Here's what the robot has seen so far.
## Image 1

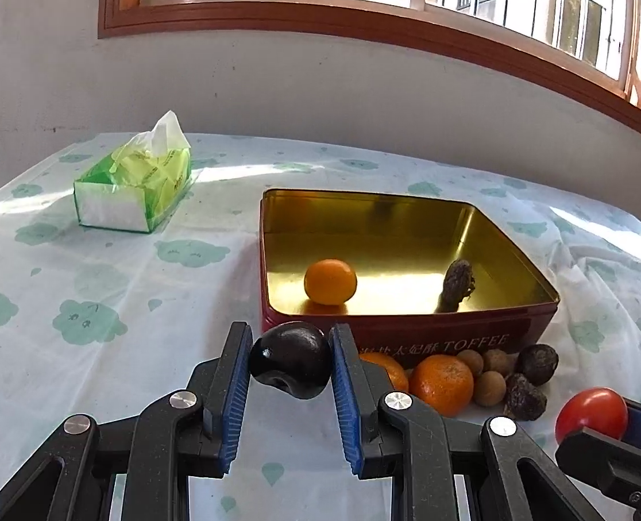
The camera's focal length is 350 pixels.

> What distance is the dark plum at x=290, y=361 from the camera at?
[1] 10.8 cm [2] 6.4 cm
[1] 10.8 cm
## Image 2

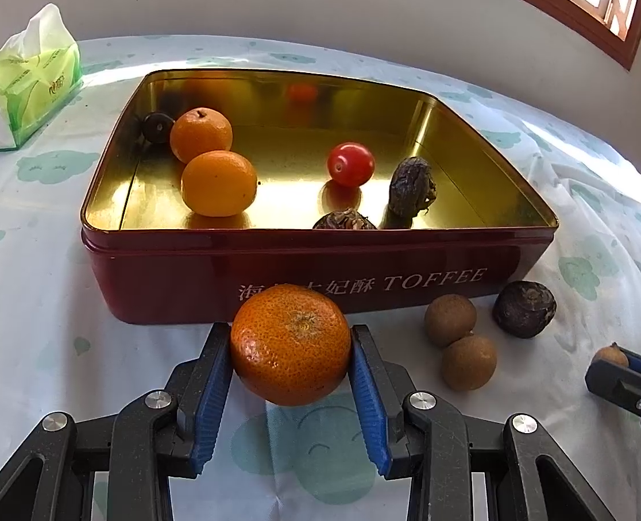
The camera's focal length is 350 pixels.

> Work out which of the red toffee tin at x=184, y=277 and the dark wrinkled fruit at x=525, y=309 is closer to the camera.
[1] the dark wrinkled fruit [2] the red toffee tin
[2] the red toffee tin
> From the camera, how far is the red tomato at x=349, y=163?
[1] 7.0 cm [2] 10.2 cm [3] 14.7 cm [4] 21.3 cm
[4] 21.3 cm
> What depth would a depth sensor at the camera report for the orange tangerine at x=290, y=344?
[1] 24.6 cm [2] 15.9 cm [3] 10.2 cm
[3] 10.2 cm
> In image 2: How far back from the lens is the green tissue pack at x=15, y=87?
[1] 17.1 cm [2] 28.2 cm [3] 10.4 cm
[1] 17.1 cm
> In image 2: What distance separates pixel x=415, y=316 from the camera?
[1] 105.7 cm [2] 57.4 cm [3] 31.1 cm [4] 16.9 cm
[4] 16.9 cm
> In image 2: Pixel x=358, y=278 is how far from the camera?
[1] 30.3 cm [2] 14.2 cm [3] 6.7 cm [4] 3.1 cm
[2] 14.2 cm
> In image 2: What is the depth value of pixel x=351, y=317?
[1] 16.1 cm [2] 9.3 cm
[1] 16.1 cm
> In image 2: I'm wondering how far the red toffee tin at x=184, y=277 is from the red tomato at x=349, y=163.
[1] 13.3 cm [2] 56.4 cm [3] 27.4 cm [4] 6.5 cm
[1] 13.3 cm
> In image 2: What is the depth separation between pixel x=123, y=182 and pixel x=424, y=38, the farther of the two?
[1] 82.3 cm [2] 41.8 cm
[2] 41.8 cm
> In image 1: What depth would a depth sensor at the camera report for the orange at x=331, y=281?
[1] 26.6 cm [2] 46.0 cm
[1] 26.6 cm
